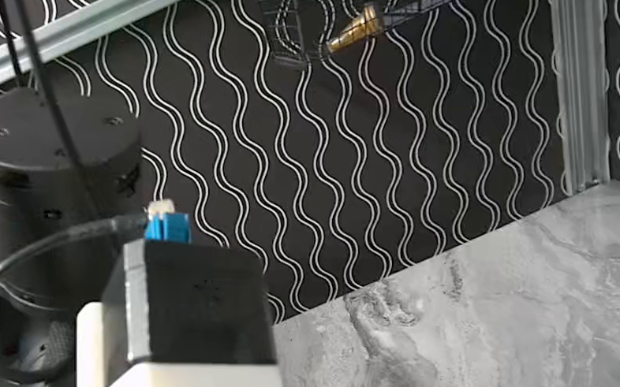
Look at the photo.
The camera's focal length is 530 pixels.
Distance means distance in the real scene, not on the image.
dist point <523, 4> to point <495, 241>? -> 27.1 centimeters
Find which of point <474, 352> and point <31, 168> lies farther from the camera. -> point <474, 352>
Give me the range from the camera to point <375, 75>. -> The camera is 70.2 centimeters from point <375, 75>.
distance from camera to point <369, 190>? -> It's roughly 73.9 centimeters from the lens.
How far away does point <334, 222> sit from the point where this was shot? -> Its depth is about 73.4 centimeters.
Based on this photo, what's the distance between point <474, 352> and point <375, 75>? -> Estimated: 33.6 centimeters.
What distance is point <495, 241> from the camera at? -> The camera is 70.2 centimeters from point <495, 241>.
